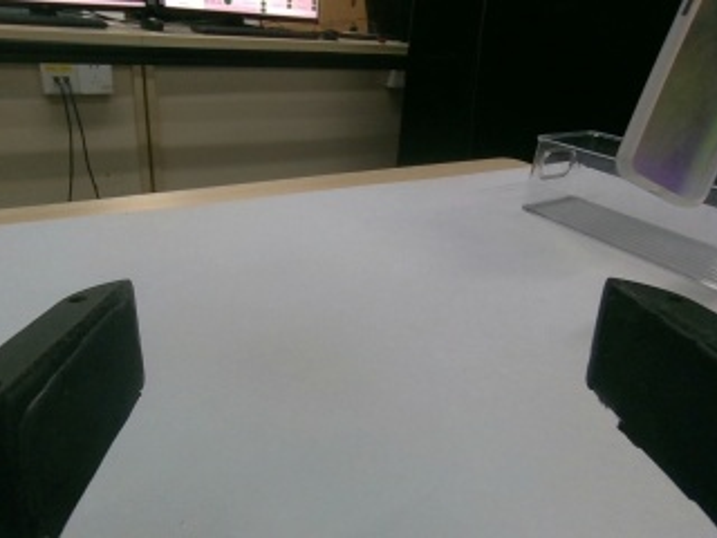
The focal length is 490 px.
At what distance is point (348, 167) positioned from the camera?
75.62 inches

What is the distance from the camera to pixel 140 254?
13.08 inches

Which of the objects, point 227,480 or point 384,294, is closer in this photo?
point 227,480

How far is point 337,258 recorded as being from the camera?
0.365m

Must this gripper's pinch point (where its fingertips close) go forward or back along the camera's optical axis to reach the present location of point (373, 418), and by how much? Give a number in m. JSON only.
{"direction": "forward", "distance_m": 0.115}

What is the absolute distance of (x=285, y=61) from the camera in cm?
128.1

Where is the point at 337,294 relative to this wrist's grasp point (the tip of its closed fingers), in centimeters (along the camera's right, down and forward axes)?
(-1.4, 0.9, 20.7)

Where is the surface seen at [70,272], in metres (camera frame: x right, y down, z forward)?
(-0.189, 0.002, 0.302)

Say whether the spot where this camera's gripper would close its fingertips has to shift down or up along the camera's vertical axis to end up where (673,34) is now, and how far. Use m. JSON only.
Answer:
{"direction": "up", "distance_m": 0.144}

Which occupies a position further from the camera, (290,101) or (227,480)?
(290,101)

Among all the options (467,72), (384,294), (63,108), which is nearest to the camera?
(384,294)

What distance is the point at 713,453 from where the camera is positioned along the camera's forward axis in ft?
0.240

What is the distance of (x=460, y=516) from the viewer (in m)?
0.191

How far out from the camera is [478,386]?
25.9cm

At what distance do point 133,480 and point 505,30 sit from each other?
4.743 ft

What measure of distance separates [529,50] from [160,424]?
4.429 feet

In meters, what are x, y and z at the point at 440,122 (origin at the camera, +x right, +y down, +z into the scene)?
(0.245, -0.448, 1.512)

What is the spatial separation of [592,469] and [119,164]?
58.36 inches

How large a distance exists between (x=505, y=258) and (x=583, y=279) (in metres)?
0.058

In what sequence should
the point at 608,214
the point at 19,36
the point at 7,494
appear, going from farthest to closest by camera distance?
the point at 19,36 > the point at 608,214 > the point at 7,494

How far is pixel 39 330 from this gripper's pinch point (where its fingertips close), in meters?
0.065

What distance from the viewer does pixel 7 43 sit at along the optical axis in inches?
40.62

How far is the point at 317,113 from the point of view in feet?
5.670

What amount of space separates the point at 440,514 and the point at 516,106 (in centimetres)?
134.0

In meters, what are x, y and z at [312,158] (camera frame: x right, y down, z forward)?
(-0.174, -0.413, 1.804)

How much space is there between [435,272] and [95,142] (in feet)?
4.271

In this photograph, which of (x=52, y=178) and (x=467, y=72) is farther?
(x=467, y=72)
